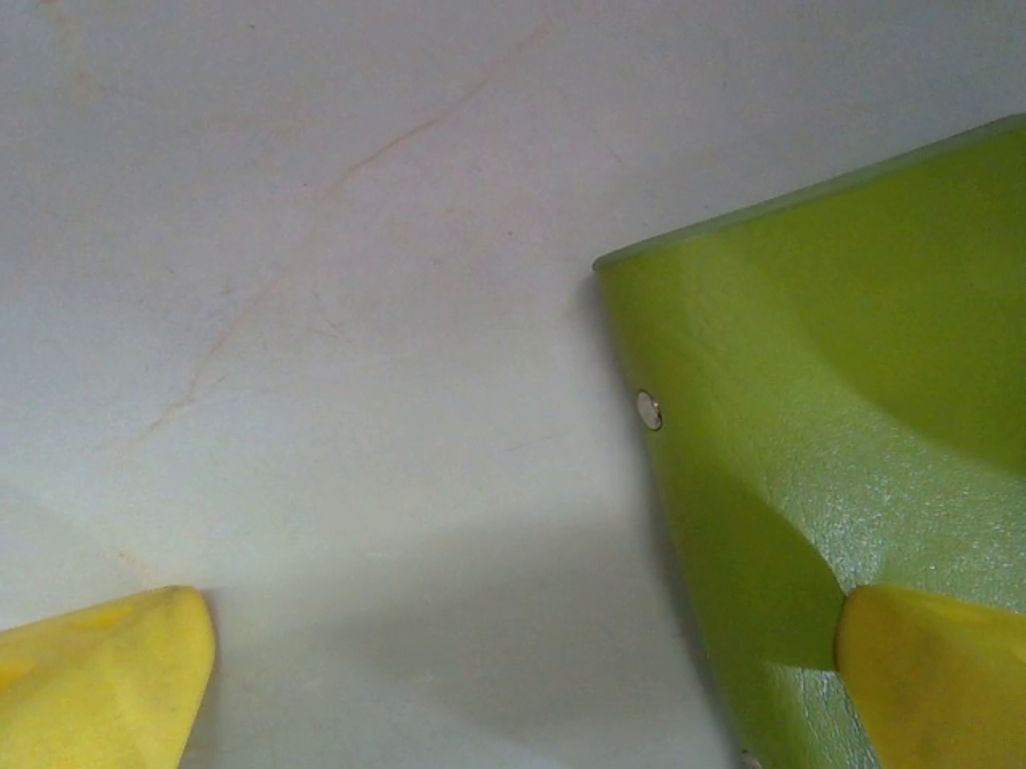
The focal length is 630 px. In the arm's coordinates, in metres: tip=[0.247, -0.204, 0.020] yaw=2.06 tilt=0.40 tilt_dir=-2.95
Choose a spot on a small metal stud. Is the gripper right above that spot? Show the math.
Small metal stud: pixel (648, 410)
Going straight down, the gripper lands at: (518, 598)
Offset right in the picture ≈ 0.019 m
Offset up in the picture ≈ 0.031 m
Picture right, in the arm's axes = (cos(yaw), sin(yaw)) = (cos(2.06), sin(2.06)) = (-0.470, 0.883)
Picture up, in the arm's axes = (-sin(yaw), cos(yaw)) = (-0.883, -0.470)
Move = offset right × picture right + offset up × picture up = 0.019 × (-0.470, 0.883) + 0.031 × (-0.883, -0.470) = (-0.036, 0.002) m
New position = tip + move = (0.247, -0.204) + (-0.036, 0.002) = (0.211, -0.202) m
Distance to move = √((-0.036)² + 0.002²) = 0.036 m
Lined up (within 0.02 m)? 0.036 ≥ 0.02, so no
